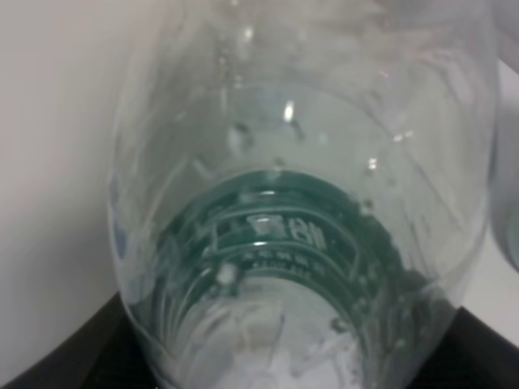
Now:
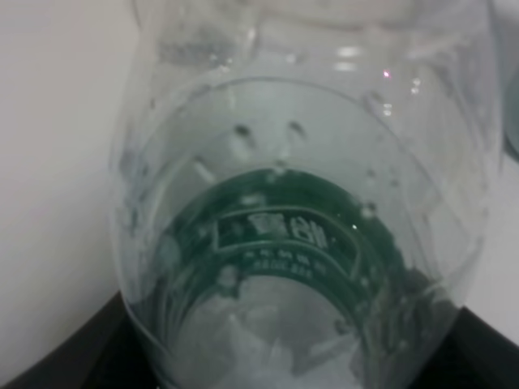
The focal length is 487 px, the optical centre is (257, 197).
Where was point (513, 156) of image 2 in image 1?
[507, 258]
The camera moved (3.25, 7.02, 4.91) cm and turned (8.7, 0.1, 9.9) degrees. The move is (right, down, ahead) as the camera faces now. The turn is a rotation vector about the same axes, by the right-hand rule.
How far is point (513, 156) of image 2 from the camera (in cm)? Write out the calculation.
Same point in image 1: (507, 258)
Lens distortion: small
Without the rotation = (507, 258) rotated by (-8.7, -0.1, -9.9) degrees = (525, 289)
Parallax in y = 289 - 156 = 133 px
Pixels from centre = 289 - 197 = 92 px
Depth = (focal length * move down - pixels from centre * move ahead) / parallax = (487 * 7.02 - 92 * 4.91) / 133 = (3418.74 - 451.72) / 133 = 2967.02 / 133 = 22.3 cm
